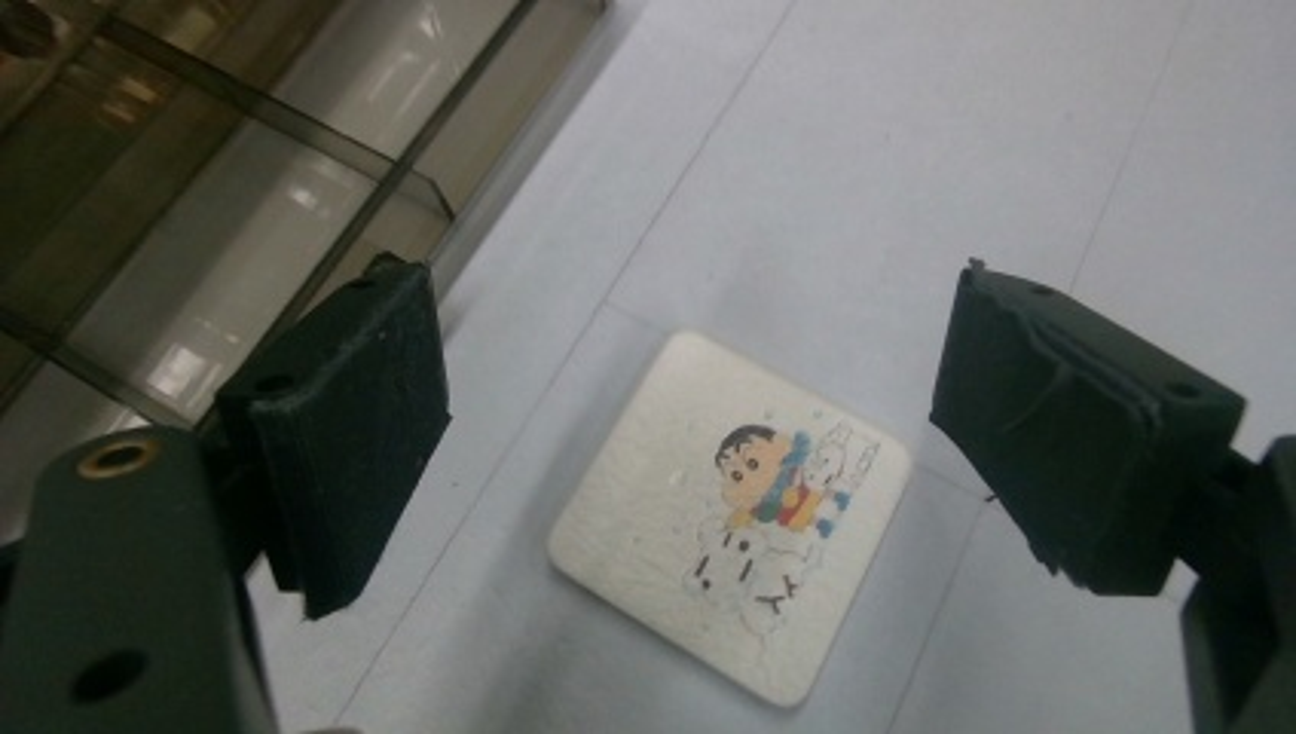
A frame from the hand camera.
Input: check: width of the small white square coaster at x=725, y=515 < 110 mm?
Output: yes
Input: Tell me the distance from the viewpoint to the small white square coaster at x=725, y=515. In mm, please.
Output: It's about 134 mm away.
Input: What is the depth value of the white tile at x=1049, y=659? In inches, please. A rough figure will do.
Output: 5 in.
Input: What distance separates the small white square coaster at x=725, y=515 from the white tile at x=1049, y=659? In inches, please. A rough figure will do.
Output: Approximately 3 in.
